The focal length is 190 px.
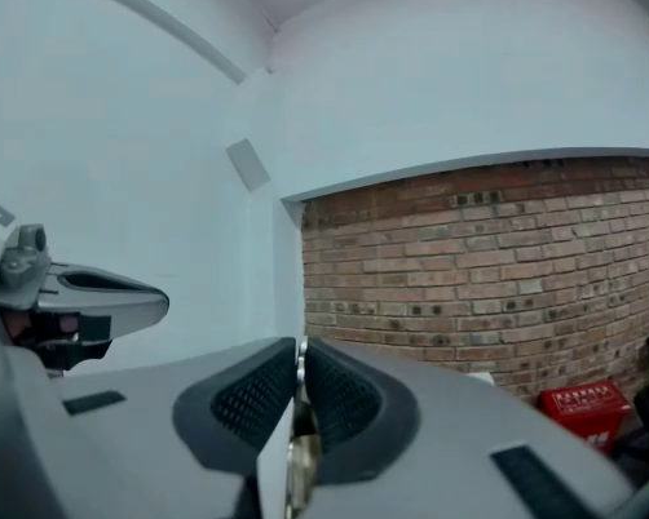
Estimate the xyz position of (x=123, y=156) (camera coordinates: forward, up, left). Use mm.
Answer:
(359, 307, 606)

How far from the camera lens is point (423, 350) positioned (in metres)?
0.72

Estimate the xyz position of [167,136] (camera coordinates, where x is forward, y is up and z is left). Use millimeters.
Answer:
(489, 448, 563)

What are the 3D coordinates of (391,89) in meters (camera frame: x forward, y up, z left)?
(0.640, 0.702, -0.305)

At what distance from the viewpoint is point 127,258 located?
398 millimetres

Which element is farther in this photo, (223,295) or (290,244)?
(290,244)

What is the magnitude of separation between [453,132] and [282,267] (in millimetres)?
864

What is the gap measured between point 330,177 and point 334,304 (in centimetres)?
55.6

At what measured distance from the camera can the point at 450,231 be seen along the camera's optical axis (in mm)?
704

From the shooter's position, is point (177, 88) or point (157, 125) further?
point (177, 88)

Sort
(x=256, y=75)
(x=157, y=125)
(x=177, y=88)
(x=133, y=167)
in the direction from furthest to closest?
(x=256, y=75)
(x=177, y=88)
(x=157, y=125)
(x=133, y=167)

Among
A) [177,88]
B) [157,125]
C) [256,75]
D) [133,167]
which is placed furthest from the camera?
[256,75]

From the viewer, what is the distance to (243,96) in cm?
73.5

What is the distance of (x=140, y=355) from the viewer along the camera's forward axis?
15.81 inches

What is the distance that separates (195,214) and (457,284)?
1.02m

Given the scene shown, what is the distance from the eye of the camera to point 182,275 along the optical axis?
56.8cm

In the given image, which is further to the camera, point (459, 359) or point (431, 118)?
point (459, 359)

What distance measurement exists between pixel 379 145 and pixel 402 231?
13.99 inches

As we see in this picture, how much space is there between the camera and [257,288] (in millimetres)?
815

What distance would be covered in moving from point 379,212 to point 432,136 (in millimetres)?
366

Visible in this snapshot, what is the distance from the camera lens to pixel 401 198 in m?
0.79

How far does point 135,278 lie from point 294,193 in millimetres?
688

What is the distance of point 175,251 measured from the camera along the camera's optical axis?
545mm
